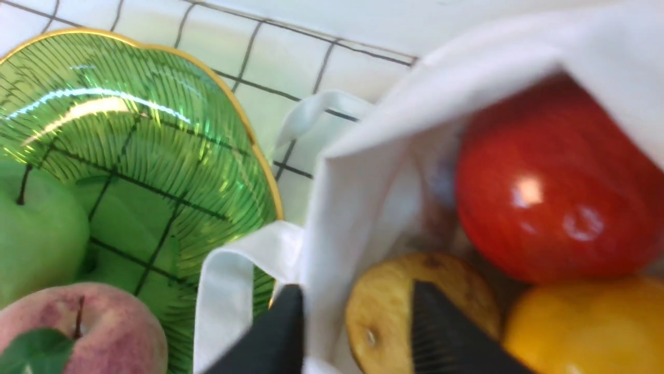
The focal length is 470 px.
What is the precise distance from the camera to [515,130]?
14.9 centimetres

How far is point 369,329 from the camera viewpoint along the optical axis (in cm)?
14.2

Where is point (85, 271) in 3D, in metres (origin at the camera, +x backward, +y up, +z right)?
(-0.253, -0.041, -0.137)

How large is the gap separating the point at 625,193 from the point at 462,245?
0.06 metres

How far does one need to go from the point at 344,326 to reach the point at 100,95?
201 millimetres

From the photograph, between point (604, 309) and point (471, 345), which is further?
point (604, 309)

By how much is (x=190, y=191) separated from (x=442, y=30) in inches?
6.62

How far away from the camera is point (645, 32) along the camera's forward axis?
113 mm

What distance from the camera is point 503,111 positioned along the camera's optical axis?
0.15 m

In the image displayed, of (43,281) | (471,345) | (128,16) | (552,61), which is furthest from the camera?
(128,16)

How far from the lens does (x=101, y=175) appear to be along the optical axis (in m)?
0.27

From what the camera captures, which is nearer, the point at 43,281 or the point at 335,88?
the point at 43,281

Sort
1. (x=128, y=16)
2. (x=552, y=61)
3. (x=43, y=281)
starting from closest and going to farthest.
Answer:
(x=552, y=61) < (x=43, y=281) < (x=128, y=16)

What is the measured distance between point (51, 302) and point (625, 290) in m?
0.21

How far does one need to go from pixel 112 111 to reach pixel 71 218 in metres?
0.07

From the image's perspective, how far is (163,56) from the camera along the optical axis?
0.25 m

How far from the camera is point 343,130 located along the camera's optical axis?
268 millimetres

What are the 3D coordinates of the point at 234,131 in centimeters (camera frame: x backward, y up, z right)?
(-24.0, 3.3, -5.5)

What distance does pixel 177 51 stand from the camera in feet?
0.79

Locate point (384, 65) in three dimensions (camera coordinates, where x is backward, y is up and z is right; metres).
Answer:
(-0.275, 0.076, 0.025)

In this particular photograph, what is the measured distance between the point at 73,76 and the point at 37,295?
13.4cm

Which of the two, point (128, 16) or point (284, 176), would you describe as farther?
point (128, 16)

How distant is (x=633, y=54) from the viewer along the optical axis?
0.11m
